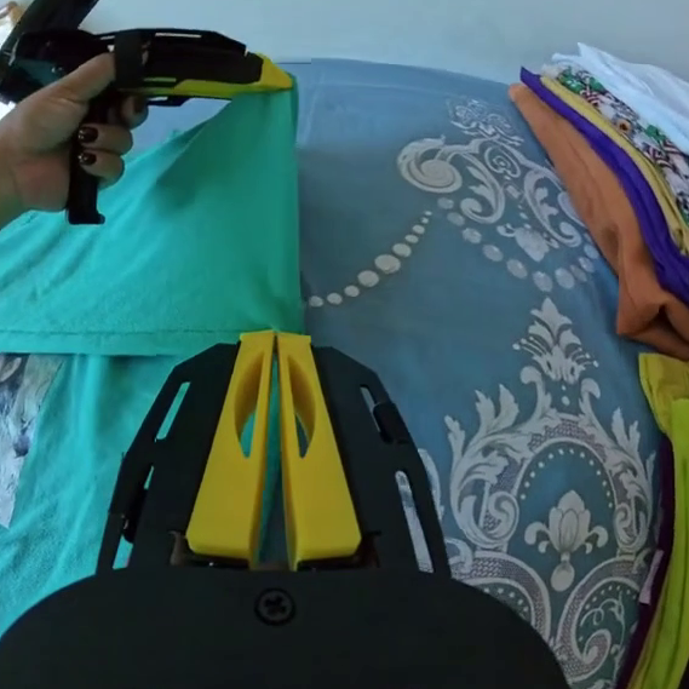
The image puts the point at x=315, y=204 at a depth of 43.6 cm.
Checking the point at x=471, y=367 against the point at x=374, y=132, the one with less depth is the point at x=471, y=367.
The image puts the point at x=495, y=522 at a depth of 25.7 cm.
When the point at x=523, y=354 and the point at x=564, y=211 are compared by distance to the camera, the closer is the point at x=523, y=354.
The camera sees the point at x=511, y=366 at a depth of 32.9 cm.
